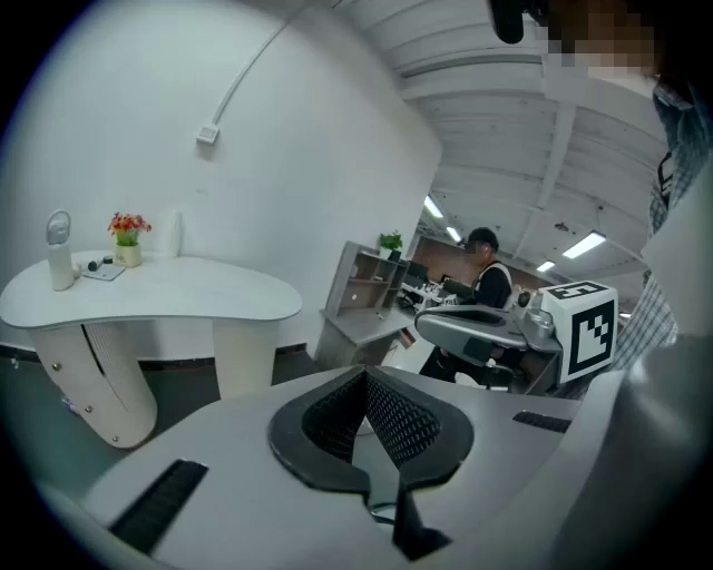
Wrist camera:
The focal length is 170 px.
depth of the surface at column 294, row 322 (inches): 47.2
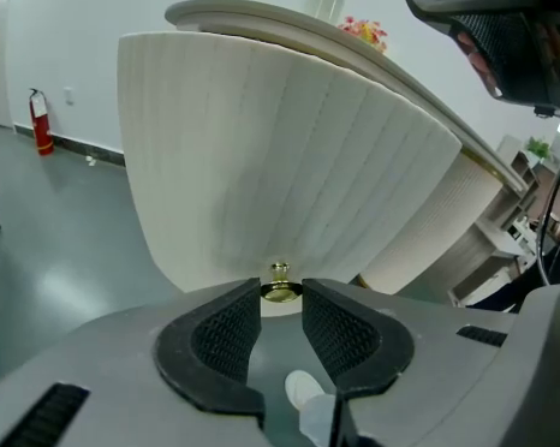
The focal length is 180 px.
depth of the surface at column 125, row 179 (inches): 33.1
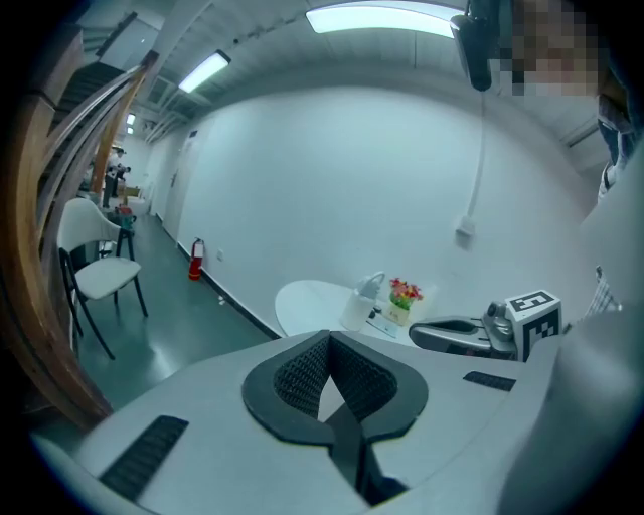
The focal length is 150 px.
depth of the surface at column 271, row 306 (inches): 44.7
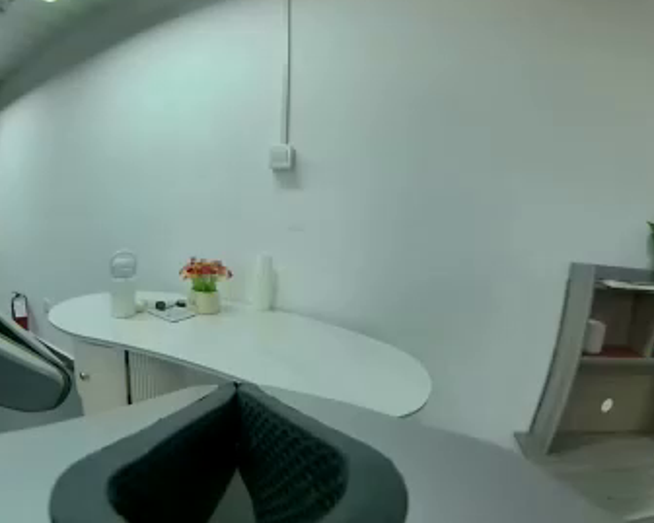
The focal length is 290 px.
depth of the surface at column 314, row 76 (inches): 40.0
